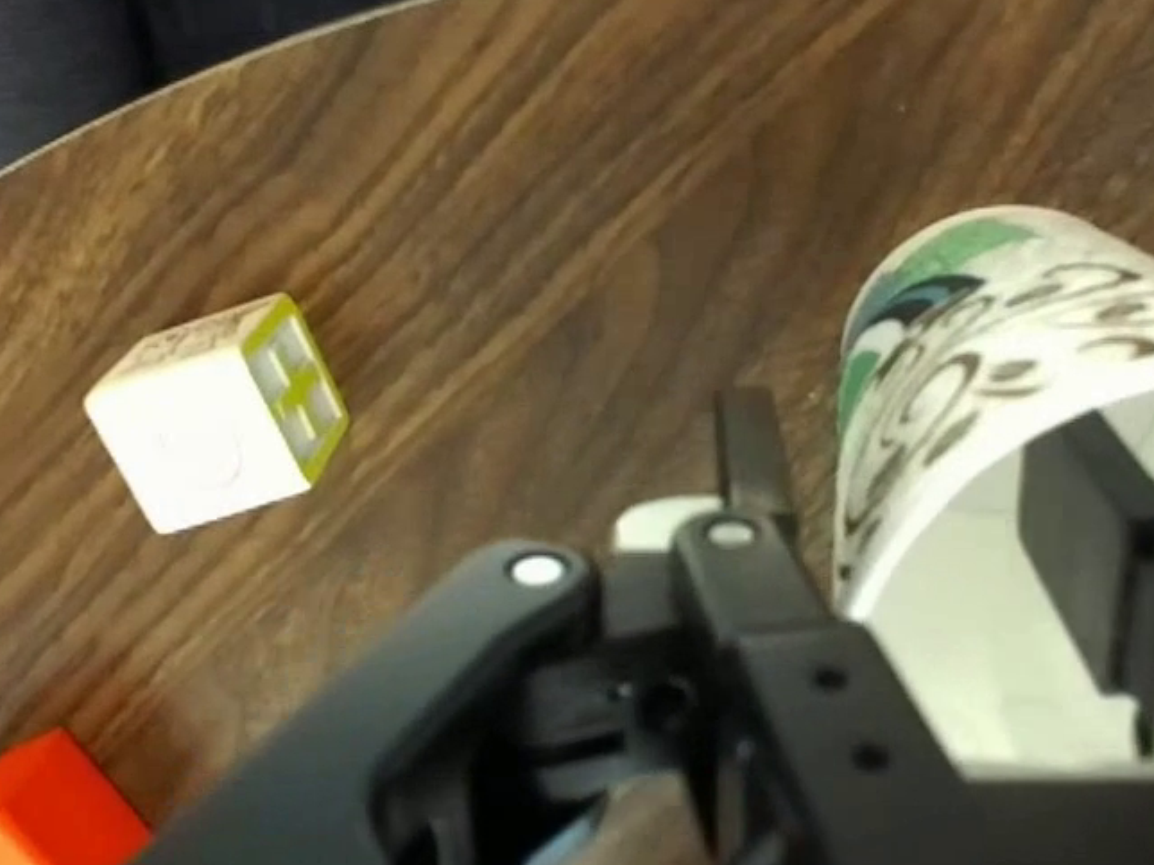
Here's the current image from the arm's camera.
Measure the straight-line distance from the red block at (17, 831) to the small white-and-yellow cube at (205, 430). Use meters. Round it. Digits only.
0.10
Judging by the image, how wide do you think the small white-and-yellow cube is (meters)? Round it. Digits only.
0.04
